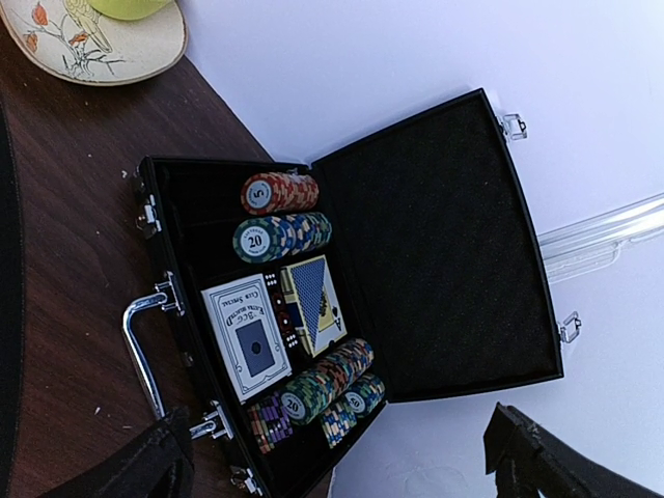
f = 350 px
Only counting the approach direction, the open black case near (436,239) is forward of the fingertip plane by 25.9 centimeters.
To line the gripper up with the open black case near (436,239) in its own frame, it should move 9.7 centimeters right and 4.6 centimeters down.
